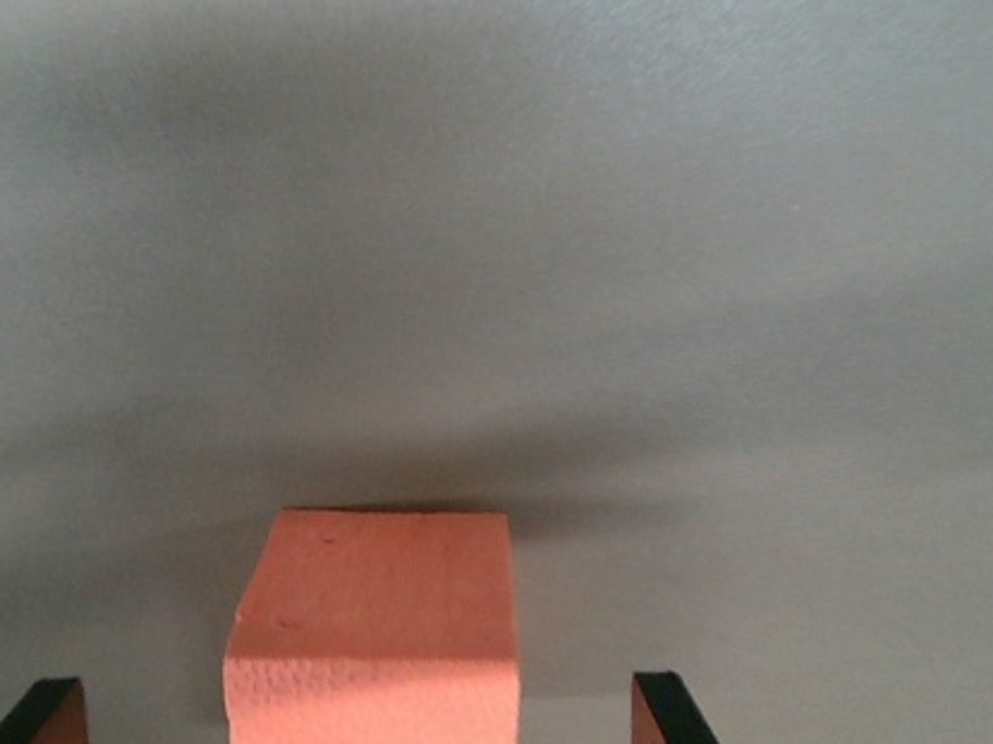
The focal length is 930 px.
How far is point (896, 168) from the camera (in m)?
0.209
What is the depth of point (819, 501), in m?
0.237
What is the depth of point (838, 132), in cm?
20.7
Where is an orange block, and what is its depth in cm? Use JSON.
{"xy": [372, 661], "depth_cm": 17.9}
